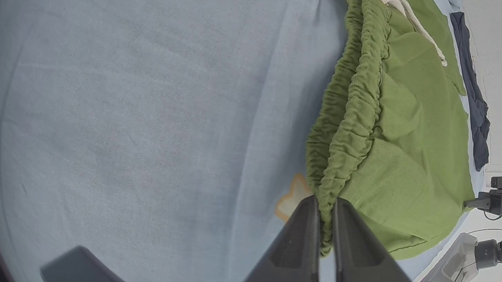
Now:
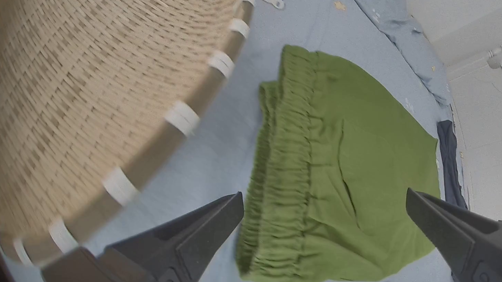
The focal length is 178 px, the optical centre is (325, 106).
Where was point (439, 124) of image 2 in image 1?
[452, 14]
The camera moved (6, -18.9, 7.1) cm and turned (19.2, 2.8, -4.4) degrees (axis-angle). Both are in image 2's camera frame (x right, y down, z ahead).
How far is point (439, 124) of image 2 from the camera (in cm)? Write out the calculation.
Same point in image 1: (452, 14)
Lens distortion: too large to triangulate
Depth by eye ≈ 62.8 cm
